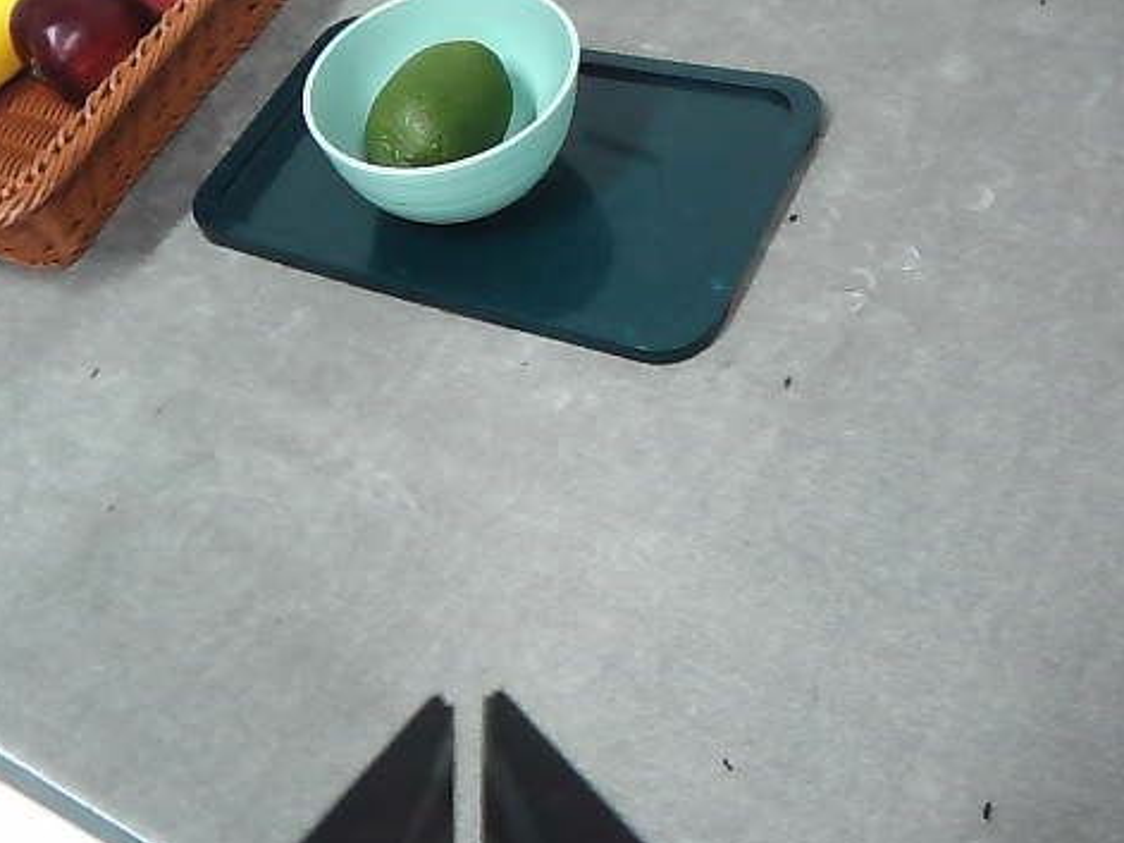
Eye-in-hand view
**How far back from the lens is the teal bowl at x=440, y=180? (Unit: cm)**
42.8 centimetres

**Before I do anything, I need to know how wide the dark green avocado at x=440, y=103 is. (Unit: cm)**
5.9 centimetres

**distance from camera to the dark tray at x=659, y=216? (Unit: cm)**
46.4 centimetres

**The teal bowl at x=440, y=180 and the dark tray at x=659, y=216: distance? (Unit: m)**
0.101 metres

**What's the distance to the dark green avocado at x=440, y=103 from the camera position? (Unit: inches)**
17.5 inches

